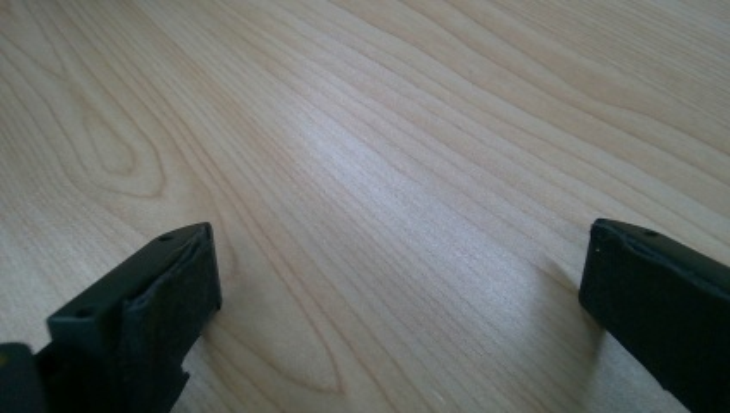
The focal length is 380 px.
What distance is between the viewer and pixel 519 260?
0.327ft

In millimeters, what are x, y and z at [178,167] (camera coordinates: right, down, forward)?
(-57, -12, 114)

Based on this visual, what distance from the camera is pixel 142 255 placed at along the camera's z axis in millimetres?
66

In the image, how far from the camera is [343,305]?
94 mm

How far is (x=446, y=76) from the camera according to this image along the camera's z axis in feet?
0.43

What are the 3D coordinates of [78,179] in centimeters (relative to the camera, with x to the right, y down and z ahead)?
(-8.7, -0.8, 11.2)

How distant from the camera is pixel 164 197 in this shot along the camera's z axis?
0.11 meters

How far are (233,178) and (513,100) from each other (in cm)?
9.5

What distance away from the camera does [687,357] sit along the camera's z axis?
0.197 feet

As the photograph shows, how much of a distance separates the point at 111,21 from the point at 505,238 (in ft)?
0.54

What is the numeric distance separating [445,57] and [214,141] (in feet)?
0.28

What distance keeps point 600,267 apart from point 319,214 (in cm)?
6.9

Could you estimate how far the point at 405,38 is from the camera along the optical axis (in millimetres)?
140

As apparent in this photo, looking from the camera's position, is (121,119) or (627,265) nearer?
(627,265)

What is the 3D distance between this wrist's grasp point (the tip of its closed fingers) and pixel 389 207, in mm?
8

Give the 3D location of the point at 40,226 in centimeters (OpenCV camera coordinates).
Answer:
(-9.2, 0.6, 10.5)

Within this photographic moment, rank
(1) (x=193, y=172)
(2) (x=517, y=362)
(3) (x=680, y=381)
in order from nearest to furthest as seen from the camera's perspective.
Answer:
(3) (x=680, y=381) → (2) (x=517, y=362) → (1) (x=193, y=172)

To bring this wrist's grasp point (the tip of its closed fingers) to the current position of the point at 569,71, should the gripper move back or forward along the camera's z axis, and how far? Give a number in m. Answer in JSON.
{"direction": "forward", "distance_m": 0.020}

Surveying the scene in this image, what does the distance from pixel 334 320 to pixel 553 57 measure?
0.394ft

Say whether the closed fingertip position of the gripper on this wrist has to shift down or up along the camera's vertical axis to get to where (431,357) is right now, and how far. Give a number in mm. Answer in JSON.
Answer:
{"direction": "down", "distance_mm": 29}

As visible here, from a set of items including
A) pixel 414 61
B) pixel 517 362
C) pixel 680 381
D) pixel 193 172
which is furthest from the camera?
pixel 414 61

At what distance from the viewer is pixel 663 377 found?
0.06 m

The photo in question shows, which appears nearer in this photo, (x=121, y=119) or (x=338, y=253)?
(x=338, y=253)

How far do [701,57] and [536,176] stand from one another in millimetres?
87

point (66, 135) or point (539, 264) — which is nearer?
point (539, 264)

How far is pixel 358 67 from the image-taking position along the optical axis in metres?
0.13

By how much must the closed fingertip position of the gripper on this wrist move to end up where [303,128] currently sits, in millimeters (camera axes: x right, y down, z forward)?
(-28, -32, 8)
